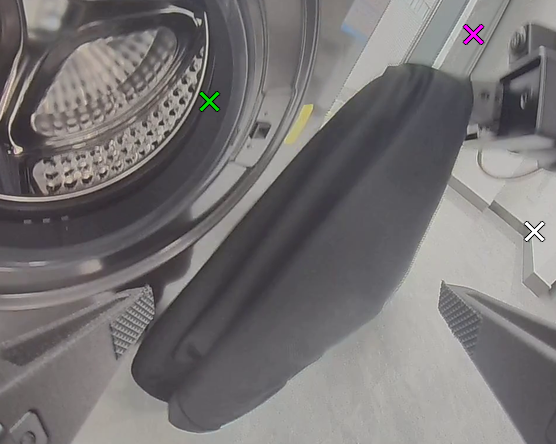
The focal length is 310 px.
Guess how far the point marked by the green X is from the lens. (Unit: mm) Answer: 297 mm
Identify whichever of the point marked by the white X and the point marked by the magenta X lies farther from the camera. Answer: The point marked by the white X
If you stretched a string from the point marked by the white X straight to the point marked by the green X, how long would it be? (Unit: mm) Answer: 2489 mm
